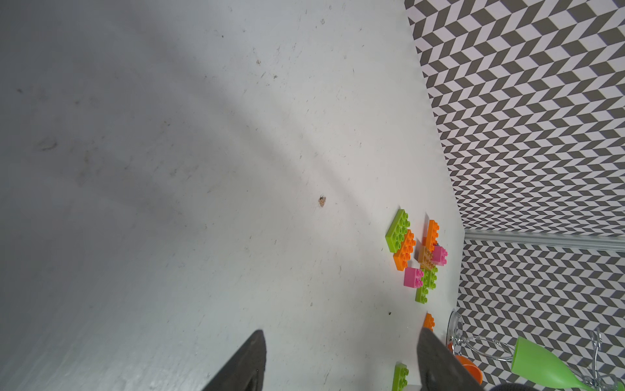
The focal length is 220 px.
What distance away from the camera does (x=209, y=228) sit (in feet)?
0.458

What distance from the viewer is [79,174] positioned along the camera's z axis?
0.097m

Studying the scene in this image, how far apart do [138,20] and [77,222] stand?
9.7 centimetres

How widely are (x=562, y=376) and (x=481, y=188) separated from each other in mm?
463

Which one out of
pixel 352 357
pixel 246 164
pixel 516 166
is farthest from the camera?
pixel 516 166

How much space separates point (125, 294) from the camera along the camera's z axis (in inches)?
4.33

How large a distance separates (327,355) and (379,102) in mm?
310

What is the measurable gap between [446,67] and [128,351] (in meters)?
0.580

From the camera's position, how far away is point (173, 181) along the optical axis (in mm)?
124

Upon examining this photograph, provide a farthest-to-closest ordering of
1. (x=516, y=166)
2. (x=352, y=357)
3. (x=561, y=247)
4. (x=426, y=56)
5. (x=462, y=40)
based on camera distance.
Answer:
1. (x=561, y=247)
2. (x=516, y=166)
3. (x=426, y=56)
4. (x=462, y=40)
5. (x=352, y=357)

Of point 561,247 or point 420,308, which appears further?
point 561,247

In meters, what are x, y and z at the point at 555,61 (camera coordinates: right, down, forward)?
(0.388, -0.246, 0.381)

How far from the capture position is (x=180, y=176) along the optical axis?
126 millimetres

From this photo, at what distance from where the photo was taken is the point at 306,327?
20.8 centimetres

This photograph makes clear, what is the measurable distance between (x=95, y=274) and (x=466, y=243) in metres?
1.085

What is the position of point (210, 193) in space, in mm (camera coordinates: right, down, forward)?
(-77, -10, 139)

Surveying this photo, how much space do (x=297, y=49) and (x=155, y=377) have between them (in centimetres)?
24.0

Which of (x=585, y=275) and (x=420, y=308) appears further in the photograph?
(x=585, y=275)

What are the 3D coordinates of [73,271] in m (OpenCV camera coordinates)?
(-0.114, 0.025, 0.097)

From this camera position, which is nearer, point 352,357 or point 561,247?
point 352,357

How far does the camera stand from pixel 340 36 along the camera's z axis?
0.788 ft

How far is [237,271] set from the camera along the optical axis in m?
0.155

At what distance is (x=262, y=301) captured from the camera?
0.562 feet
